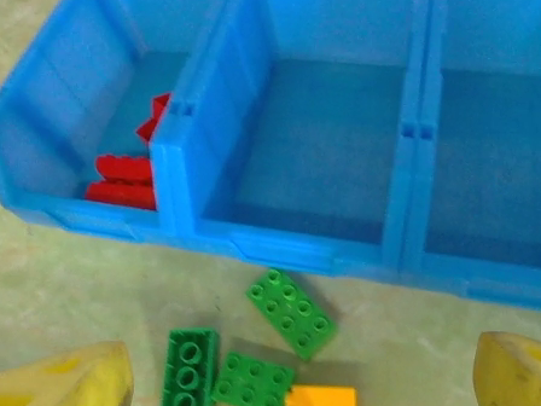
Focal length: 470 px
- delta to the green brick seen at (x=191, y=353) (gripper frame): Left: 7 centimeters, then down: 18 centimeters, then forward: 17 centimeters.
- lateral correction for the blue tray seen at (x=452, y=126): Right.
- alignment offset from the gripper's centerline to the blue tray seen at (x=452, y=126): It's 14 centimeters right and 6 centimeters down.
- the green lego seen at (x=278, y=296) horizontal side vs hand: Left.
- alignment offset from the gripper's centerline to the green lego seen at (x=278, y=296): Left: 1 centimeter, then down: 14 centimeters.
